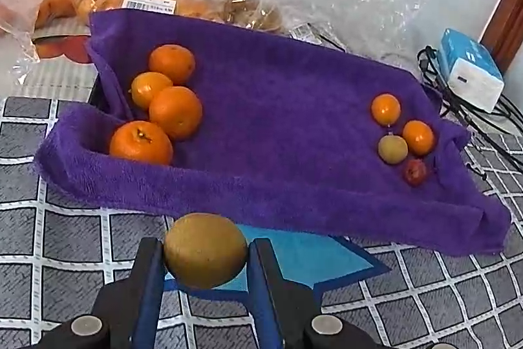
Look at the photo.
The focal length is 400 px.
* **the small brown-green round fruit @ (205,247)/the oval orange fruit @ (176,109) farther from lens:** oval orange fruit
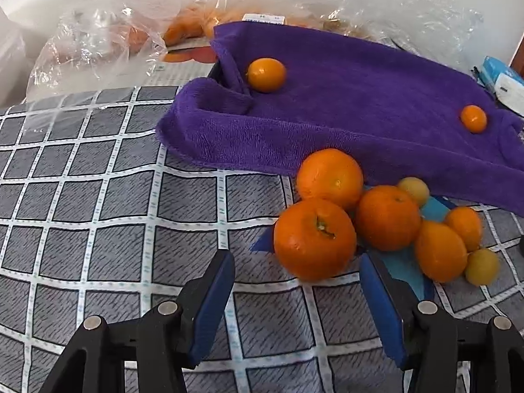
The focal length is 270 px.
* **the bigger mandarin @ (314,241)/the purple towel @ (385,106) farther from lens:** purple towel
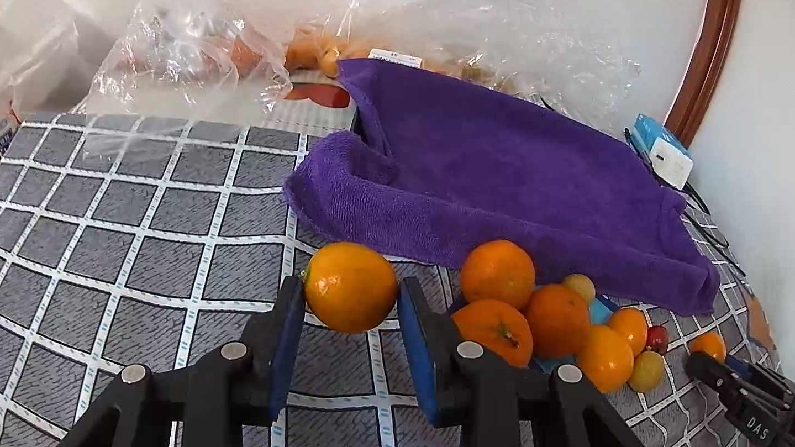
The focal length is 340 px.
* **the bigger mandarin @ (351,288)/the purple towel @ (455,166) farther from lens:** purple towel
